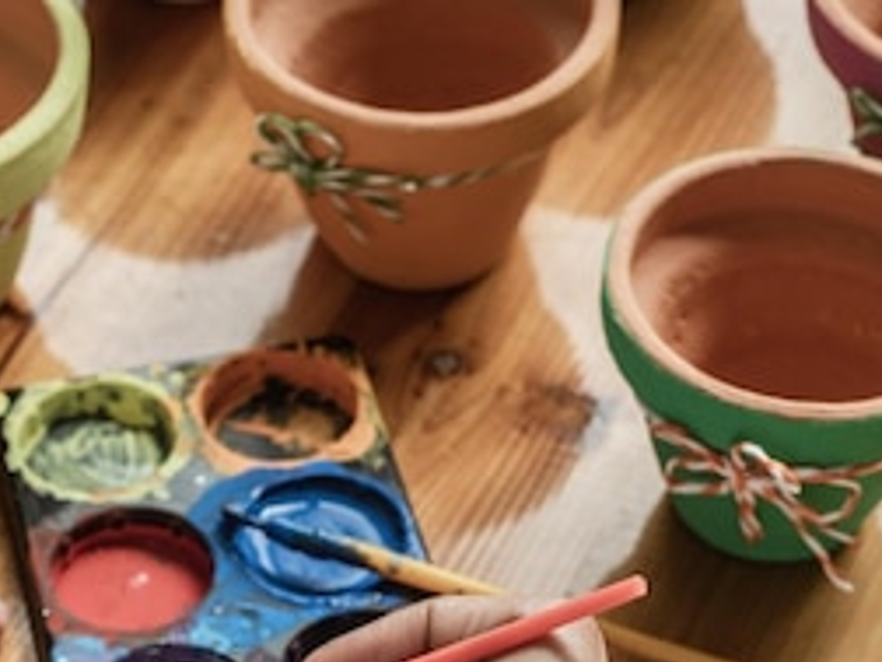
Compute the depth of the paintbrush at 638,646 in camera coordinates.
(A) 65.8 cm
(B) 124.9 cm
(A) 65.8 cm
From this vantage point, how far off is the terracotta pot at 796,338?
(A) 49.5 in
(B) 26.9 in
(B) 26.9 in
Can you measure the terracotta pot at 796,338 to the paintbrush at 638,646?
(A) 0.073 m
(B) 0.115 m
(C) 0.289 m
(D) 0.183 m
(A) 0.073 m
